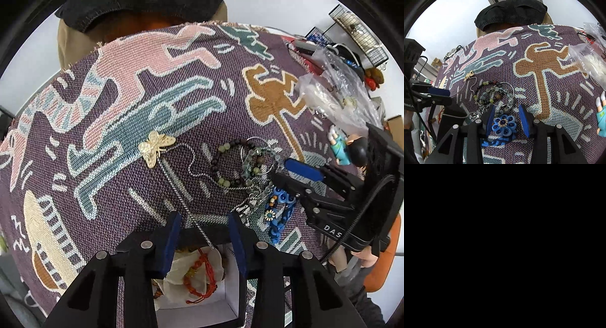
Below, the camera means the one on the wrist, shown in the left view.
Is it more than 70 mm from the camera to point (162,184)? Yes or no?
Yes.
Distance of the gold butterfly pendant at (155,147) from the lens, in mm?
Approx. 163 mm.
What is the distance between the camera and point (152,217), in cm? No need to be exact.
Approx. 16 cm.
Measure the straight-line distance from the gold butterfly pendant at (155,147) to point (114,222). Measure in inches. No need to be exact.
Approx. 4 in.
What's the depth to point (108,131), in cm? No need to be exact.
Approx. 15 cm.
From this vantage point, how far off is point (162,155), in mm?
Approx. 166 mm.
